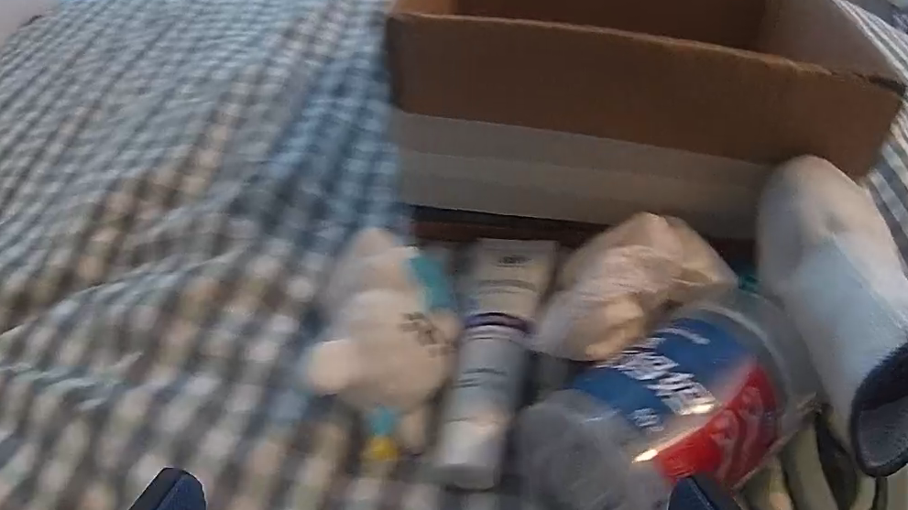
Estimate the camera's range to the white tube at pixel 505,288. No need to be exact.
Answer:
About 9 inches from the camera.
Kindly provide the distance between the brown cardboard box at pixel 582,70 and the white tube at pixel 505,288. No need to be exact.
Answer:
Around 4 inches, point to point.
I'm curious how wide the white tube at pixel 505,288 is. No need to be exact.
Answer:
Best guess: 1 inch.
